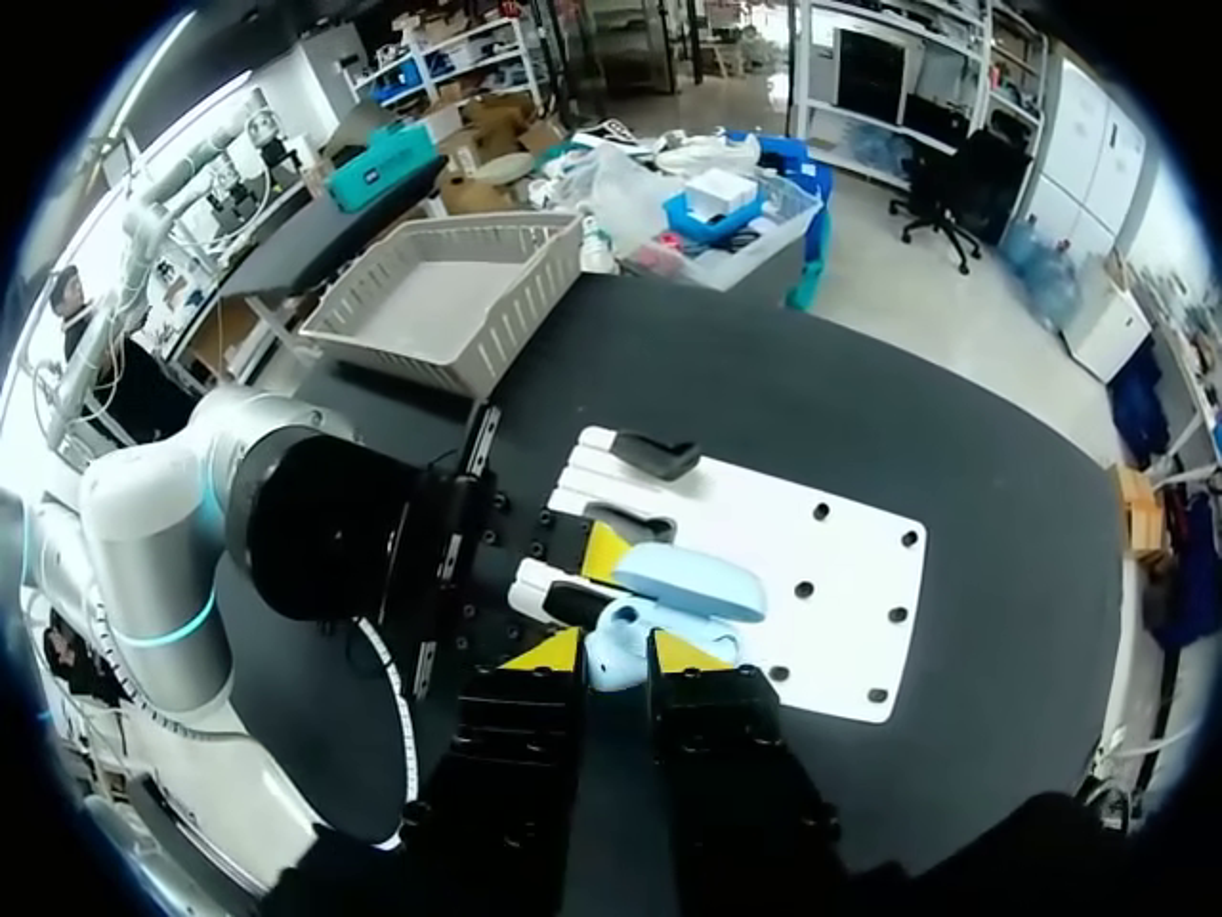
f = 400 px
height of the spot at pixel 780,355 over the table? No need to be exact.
~0.00m.
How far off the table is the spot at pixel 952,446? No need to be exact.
~0.00m.
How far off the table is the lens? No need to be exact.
~0.29m.
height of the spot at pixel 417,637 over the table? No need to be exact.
~0.14m.
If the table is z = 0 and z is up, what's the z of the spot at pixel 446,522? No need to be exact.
~0.16m.
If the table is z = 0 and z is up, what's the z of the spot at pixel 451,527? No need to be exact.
~0.16m.
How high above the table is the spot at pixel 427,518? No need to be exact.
~0.16m.
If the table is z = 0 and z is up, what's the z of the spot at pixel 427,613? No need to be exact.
~0.15m.
